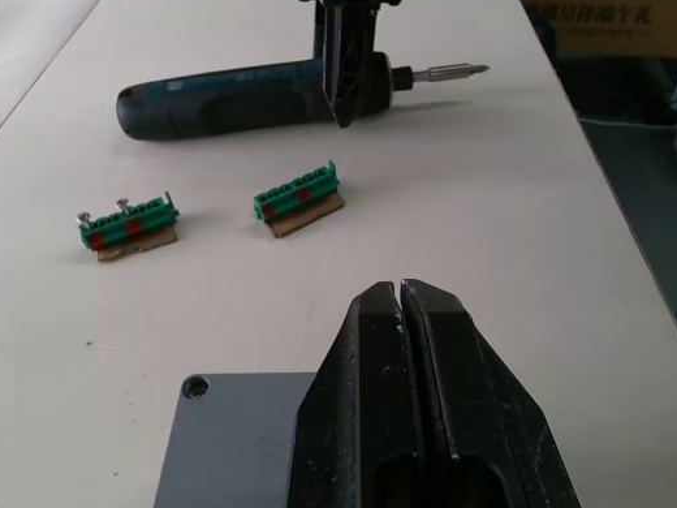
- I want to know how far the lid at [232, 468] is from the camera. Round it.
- 13 centimetres
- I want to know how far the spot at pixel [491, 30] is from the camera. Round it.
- 40 centimetres
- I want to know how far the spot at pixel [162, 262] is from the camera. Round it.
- 26 centimetres
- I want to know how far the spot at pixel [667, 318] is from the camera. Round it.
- 22 centimetres
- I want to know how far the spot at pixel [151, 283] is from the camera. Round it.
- 26 centimetres
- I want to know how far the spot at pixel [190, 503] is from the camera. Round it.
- 12 centimetres
